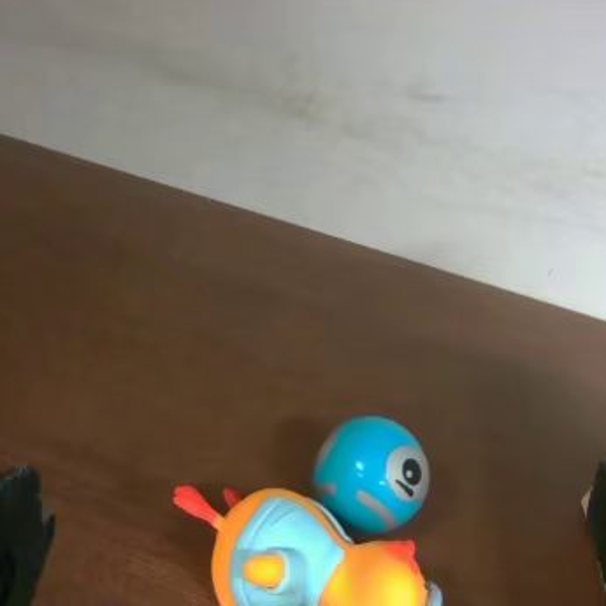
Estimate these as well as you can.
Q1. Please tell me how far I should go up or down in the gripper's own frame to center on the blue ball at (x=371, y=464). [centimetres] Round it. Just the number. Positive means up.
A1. -12

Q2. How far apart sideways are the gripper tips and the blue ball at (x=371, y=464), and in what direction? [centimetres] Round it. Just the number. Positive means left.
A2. -2

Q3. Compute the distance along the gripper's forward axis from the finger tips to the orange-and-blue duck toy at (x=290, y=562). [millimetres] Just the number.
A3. 81

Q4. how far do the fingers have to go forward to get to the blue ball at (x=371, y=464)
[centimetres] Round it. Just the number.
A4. 14

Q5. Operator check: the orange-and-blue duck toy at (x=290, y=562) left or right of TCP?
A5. left

